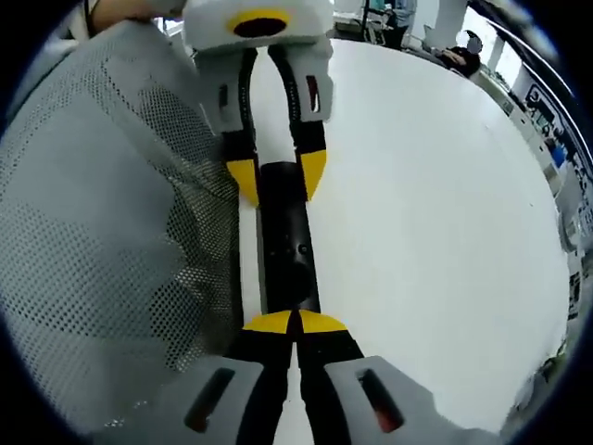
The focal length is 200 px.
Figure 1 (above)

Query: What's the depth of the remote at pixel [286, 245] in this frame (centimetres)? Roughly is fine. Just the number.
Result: 15
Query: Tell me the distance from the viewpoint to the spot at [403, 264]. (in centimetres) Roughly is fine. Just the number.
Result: 15
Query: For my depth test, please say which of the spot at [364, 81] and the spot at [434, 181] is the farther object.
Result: spot at [364, 81]
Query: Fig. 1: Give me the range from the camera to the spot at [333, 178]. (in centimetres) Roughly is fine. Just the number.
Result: 19
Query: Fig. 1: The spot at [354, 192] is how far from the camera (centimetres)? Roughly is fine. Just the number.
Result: 18
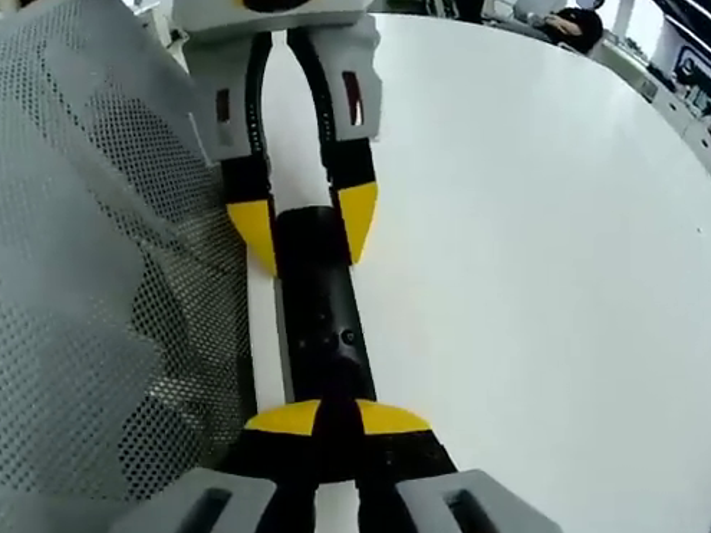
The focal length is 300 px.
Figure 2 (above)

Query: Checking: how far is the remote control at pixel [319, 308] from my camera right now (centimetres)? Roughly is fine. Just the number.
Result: 15
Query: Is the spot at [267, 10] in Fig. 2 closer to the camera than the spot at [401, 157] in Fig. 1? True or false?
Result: True
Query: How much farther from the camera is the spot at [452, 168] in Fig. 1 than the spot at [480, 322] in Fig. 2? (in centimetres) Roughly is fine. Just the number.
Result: 3
